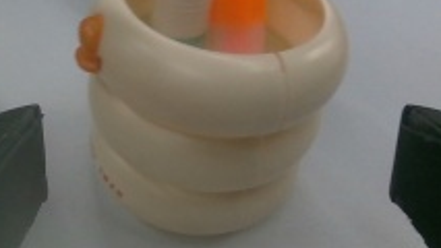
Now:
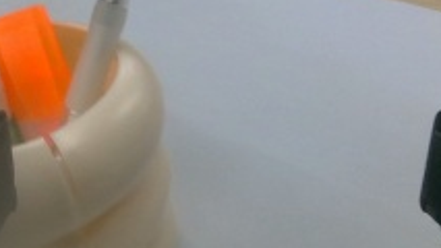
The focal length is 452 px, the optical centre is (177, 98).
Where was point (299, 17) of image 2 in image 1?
[426, 9]
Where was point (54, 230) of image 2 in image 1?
[254, 128]
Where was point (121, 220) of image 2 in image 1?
[290, 137]
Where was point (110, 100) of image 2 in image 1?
[322, 38]
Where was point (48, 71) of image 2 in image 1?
out of view
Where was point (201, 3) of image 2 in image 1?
out of view
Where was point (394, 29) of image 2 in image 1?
out of view
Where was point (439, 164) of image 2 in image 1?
on the gripper
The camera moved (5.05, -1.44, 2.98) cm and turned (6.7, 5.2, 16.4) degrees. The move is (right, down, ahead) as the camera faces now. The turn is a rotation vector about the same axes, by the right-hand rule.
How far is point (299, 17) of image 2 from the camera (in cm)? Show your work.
Match in image 1: (426, 9)
Lens distortion: small
With the camera's turn undone = (426, 9) rotated by (-6.7, -5.2, -16.4) degrees = (345, 8)
Disparity in x = 345 − 299 = 46 px
Pixels from centre = 345 − 177 = 168 px
Depth = (focal length × move right − pixels from centre × move ahead) ÷ disparity = (452 × 5.05 − 168 × 2.98) ÷ 46 = (2282.6 − 500.64) ÷ 46 = 1781.96 ÷ 46 = 38.7 cm
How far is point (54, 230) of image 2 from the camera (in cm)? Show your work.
Match in image 1: (254, 128)
Lens distortion: small
With the camera's turn undone = (254, 128) rotated by (-6.7, -5.2, -16.4) degrees = (226, 163)
Disparity in x = 226 − 54 = 172 px
Pixels from centre = 226 − 177 = 49 px
Depth = (focal length × move right − pixels from centre × move ahead) ÷ disparity = (452 × 5.05 − 49 × 2.98) ÷ 172 = (2282.6 − 146.02) ÷ 172 = 2136.58 ÷ 172 = 12.4 cm
